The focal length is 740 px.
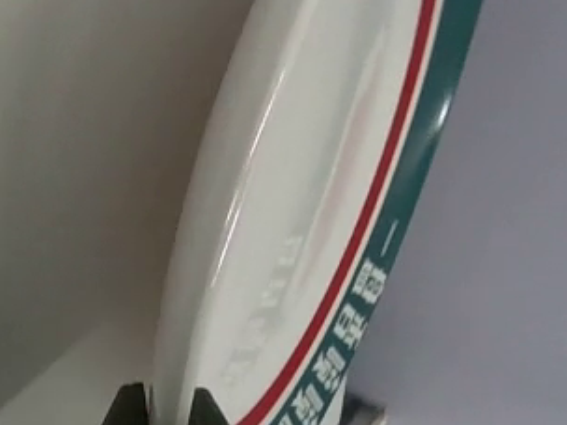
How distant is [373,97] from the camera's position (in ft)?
0.68

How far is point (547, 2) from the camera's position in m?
0.28

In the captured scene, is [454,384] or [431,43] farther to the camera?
[454,384]

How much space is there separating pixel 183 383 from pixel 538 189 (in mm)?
242

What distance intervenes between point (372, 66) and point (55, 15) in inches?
3.79

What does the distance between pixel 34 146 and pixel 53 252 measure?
0.077ft

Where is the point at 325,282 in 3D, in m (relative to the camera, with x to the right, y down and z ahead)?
(0.012, 0.022, 0.229)

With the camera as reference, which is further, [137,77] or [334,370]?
[334,370]

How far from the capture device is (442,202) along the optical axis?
1.136ft

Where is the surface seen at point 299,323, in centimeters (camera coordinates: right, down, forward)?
(0.4, 3.3, 22.1)

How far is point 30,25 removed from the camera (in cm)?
11.9

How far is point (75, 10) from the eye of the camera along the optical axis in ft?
0.42

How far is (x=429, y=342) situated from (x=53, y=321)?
285 millimetres

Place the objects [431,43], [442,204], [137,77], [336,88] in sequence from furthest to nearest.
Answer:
[442,204]
[431,43]
[336,88]
[137,77]

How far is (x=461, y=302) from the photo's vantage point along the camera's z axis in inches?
14.72

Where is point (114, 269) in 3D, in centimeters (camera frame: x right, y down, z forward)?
(-3.8, 1.3, 16.1)

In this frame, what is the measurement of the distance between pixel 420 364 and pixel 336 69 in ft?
0.88

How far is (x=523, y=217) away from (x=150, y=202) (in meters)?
0.21

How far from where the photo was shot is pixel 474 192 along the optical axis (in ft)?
1.10

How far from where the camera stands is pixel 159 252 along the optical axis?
0.577ft

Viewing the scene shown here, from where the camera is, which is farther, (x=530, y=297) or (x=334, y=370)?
(x=530, y=297)

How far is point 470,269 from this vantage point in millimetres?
359

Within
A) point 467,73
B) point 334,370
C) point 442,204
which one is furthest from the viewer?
point 442,204
